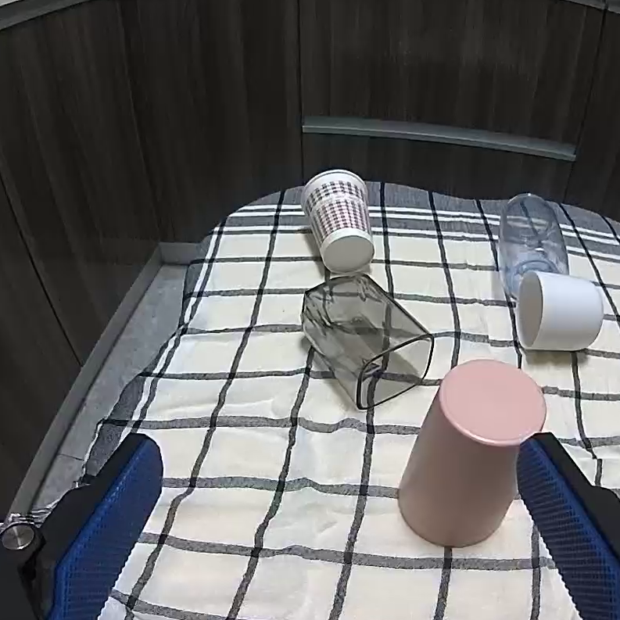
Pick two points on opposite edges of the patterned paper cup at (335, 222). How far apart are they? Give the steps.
Actual size: about 5.9 cm
Endpoints: (310, 225), (370, 218)
Size in pixels = sqrt((370 - 310)^2 + (225 - 218)^2) = 60 px
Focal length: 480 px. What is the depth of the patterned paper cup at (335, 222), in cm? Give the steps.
Depth = focal length * actual size / size in pixels = 480 * 5.9 / 60 = 47.2 cm
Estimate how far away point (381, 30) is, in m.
0.815
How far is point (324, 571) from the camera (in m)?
0.263
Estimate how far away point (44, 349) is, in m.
0.761
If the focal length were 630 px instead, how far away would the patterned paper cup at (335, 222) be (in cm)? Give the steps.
Depth = focal length * actual size / size in pixels = 630 * 5.9 / 60 = 62.0 cm
